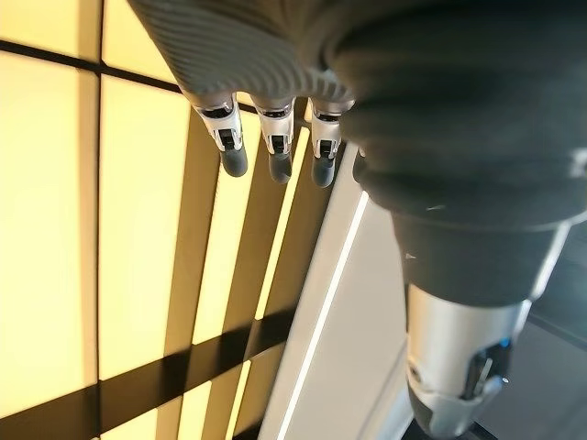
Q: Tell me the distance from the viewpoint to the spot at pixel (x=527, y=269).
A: around 0.064m
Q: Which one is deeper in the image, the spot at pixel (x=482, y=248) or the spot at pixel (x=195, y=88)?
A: the spot at pixel (x=195, y=88)
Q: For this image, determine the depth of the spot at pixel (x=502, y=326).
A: around 0.071m
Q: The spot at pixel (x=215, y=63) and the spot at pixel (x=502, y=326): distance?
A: around 0.105m
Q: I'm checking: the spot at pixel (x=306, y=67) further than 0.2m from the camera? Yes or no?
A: no
